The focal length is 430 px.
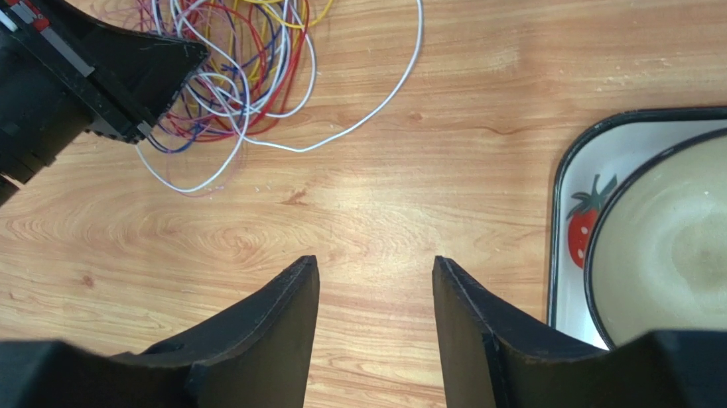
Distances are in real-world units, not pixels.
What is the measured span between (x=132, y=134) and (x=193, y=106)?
0.10 m

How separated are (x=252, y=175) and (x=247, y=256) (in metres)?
0.07

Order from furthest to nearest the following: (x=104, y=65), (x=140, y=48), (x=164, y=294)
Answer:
1. (x=164, y=294)
2. (x=140, y=48)
3. (x=104, y=65)

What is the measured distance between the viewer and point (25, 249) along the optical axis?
474 mm

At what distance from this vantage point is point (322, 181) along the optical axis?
326mm

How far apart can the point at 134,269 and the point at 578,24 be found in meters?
0.42

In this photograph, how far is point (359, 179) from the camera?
0.32 m

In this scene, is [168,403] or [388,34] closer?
[168,403]

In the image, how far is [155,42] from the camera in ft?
0.97

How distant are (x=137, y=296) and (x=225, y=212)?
0.14 m

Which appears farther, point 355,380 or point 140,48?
point 355,380

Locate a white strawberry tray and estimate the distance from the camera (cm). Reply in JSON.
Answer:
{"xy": [569, 178], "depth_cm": 24.7}

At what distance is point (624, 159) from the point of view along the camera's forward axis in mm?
239

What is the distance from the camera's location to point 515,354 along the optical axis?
6.0 cm

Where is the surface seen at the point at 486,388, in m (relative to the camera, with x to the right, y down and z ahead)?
(0.021, 0.031, 0.070)

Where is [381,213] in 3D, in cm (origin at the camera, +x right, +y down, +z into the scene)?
(1.3, 0.7, 31.0)

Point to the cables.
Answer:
[240,49]

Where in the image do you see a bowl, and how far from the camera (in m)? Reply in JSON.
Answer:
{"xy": [704, 238], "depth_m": 0.221}

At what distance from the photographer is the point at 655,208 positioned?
213mm

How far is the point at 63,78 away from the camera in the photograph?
23.8cm
